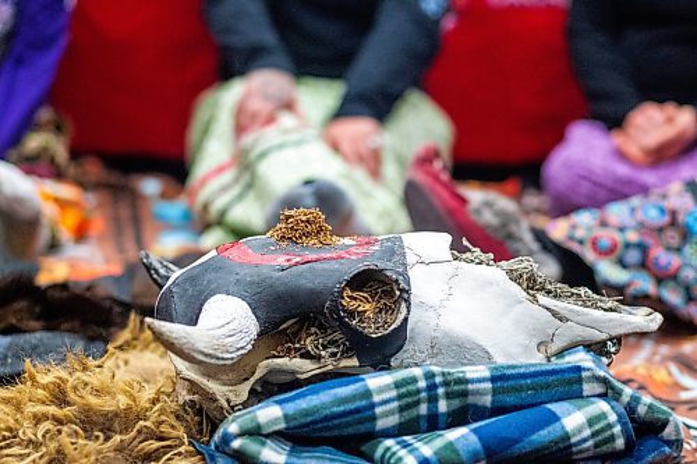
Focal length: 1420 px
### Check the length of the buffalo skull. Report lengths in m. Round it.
0.5

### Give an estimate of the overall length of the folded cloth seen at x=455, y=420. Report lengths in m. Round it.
0.5

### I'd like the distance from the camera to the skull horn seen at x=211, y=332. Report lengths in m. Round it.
1.4

